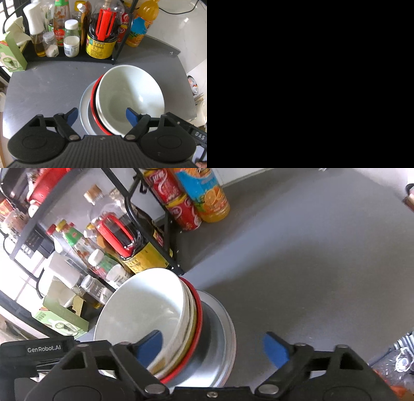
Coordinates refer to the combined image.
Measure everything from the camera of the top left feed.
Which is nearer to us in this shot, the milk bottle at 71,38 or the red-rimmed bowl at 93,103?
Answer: The red-rimmed bowl
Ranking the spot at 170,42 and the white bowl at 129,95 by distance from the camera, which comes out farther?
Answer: The spot at 170,42
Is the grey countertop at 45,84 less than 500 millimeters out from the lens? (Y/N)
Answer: Y
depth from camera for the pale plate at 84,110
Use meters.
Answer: 0.233 meters
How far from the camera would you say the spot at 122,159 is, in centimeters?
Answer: 4.0 centimeters
